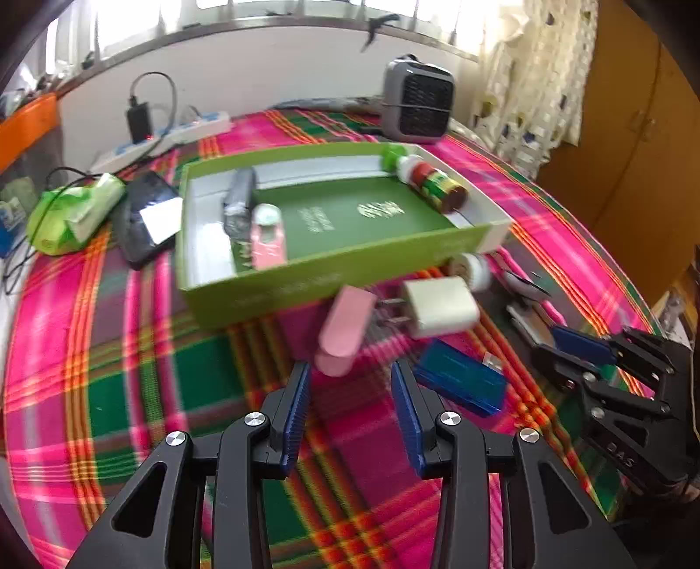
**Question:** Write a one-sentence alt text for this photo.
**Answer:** Black robot grippers reach over a table with a colourful plaid cloth, an open green box and assorted small items.

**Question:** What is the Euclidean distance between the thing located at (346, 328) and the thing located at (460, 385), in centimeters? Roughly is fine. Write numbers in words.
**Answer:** six centimetres

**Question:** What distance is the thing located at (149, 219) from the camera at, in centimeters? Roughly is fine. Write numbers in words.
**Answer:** eighteen centimetres

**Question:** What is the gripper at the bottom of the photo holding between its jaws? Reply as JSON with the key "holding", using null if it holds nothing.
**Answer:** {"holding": null}

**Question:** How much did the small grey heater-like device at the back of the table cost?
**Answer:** Can't tell from the photo.

